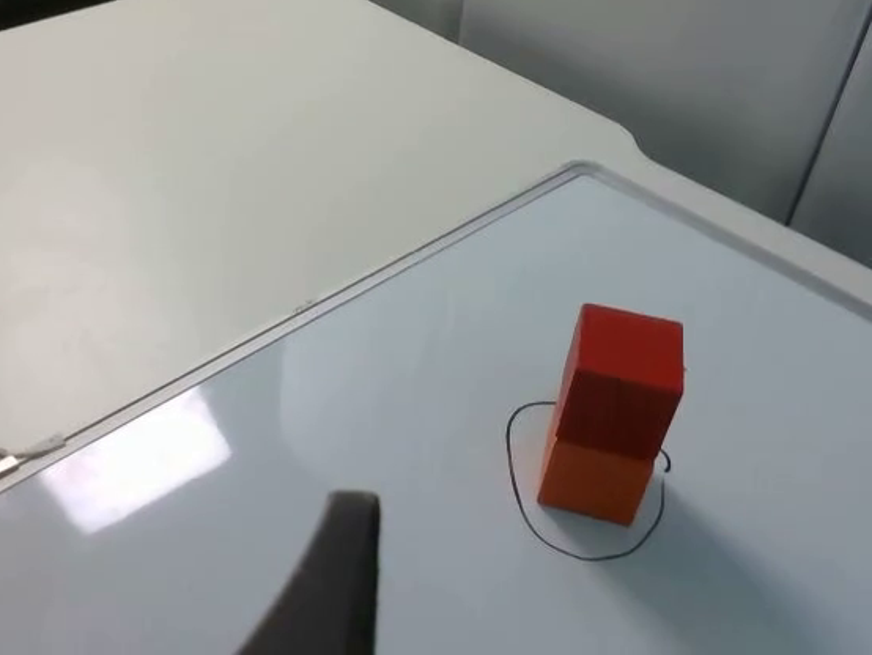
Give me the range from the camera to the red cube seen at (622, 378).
0.44 metres.
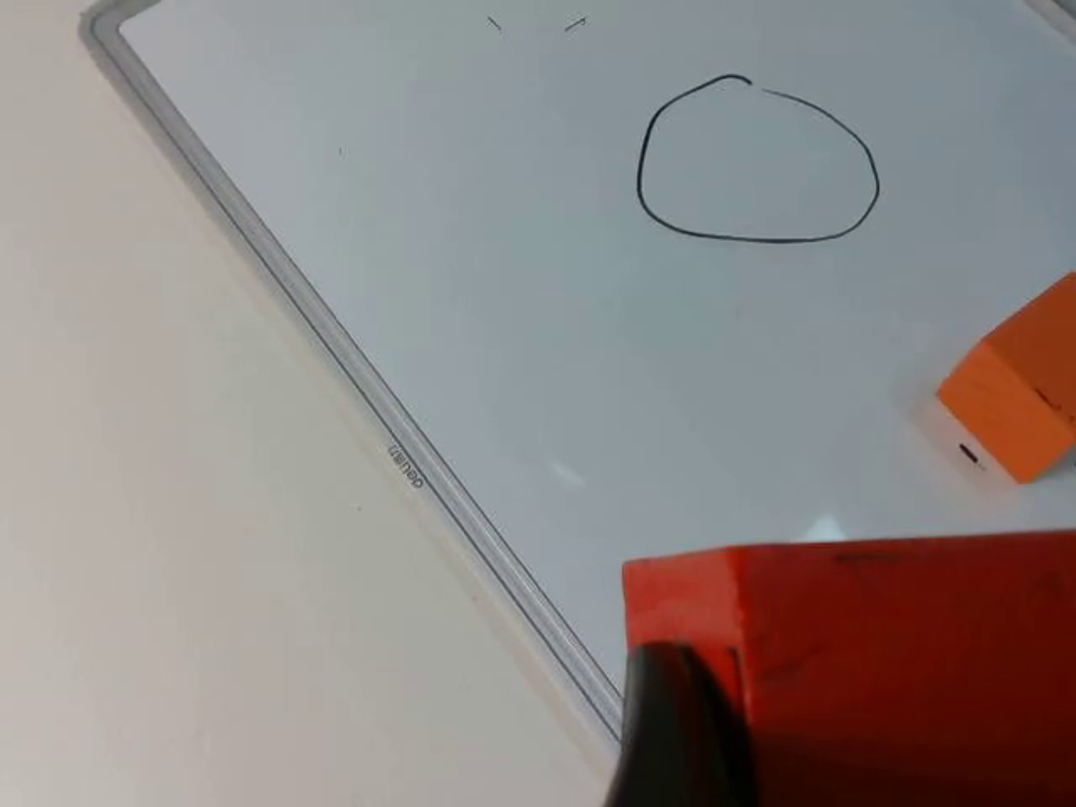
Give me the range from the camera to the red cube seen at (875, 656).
0.11 metres.
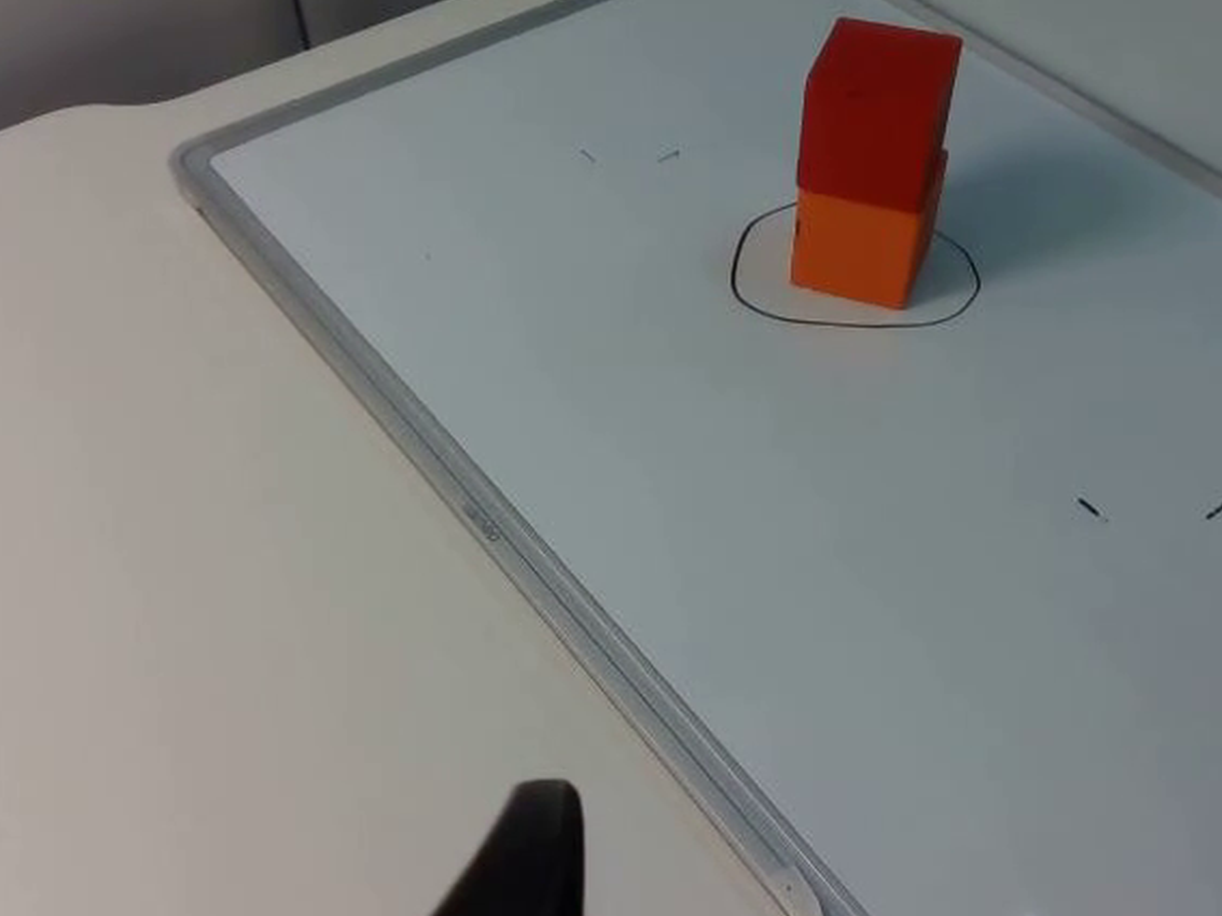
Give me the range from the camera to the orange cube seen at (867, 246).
0.55 metres.
